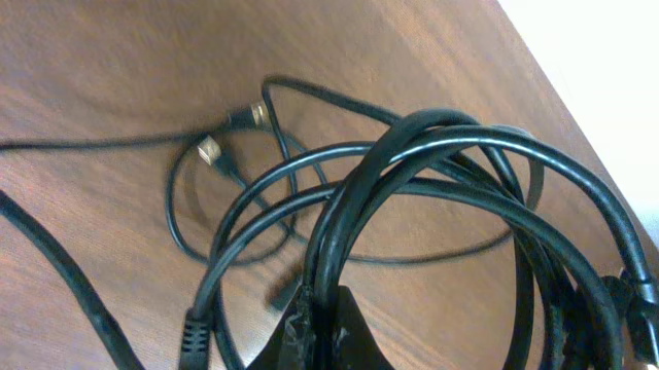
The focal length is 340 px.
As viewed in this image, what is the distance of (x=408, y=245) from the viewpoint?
0.363 m

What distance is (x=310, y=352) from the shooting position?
62 mm

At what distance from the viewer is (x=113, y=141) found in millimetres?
231

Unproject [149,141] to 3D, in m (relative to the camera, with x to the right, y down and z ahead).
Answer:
(-0.131, -0.032, 0.241)

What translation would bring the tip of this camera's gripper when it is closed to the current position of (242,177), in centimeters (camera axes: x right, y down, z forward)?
(-7.1, -4.1, 18.0)

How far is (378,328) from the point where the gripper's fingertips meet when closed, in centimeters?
28.5

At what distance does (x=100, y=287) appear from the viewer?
232 mm

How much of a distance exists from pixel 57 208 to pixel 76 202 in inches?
0.43

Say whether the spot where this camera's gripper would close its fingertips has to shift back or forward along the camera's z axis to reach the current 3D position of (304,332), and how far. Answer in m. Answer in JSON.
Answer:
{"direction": "back", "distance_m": 0.029}

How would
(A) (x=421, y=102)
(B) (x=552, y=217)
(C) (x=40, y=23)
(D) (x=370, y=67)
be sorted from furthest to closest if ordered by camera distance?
1. (B) (x=552, y=217)
2. (A) (x=421, y=102)
3. (D) (x=370, y=67)
4. (C) (x=40, y=23)

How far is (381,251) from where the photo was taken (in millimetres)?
346

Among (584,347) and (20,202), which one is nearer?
(584,347)

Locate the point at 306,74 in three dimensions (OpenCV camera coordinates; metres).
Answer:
(-0.021, -0.099, 0.295)

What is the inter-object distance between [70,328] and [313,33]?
0.293 metres

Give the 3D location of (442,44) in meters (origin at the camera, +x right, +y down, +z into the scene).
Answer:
(0.124, -0.157, 0.369)

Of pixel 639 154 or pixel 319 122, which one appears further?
pixel 639 154

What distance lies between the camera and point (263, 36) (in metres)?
0.276

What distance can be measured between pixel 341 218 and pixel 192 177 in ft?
0.665

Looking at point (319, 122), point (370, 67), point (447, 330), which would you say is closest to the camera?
point (319, 122)

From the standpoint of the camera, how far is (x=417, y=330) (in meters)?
0.377

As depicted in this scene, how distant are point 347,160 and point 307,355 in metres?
0.267

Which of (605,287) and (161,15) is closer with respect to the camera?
(605,287)

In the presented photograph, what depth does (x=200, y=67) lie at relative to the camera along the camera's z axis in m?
0.255

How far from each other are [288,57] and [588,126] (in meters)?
0.473

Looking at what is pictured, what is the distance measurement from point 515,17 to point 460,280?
333 millimetres

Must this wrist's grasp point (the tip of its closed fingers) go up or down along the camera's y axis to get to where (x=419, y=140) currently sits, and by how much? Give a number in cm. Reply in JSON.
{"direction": "up", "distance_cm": 4.6}

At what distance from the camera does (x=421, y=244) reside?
0.372 metres
